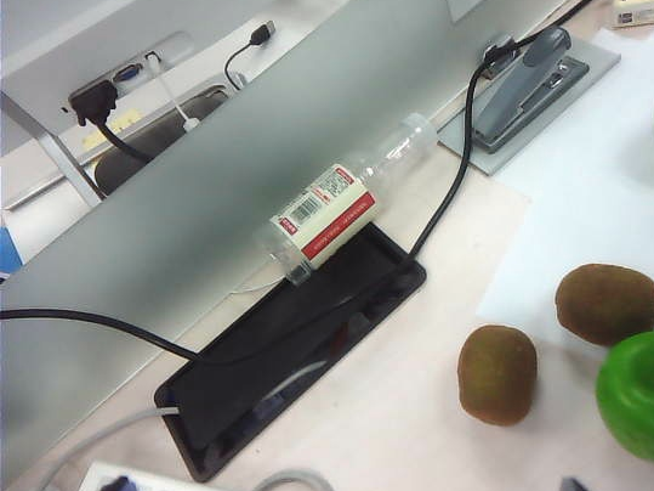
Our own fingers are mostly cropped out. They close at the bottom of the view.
The bottle @ x=343, y=199, left of the hand or right of it?
1. right
2. left
2. left
How far do the arm's fingertips sit from the kiwi @ x=608, y=303?
1. 10 cm
2. 33 cm
3. 18 cm
2. 33 cm
In gripper-forward terms, how far away is the bottle @ x=343, y=199 from the tips?
1. 40 cm
2. 354 cm
3. 83 cm
4. 172 cm
1. 40 cm
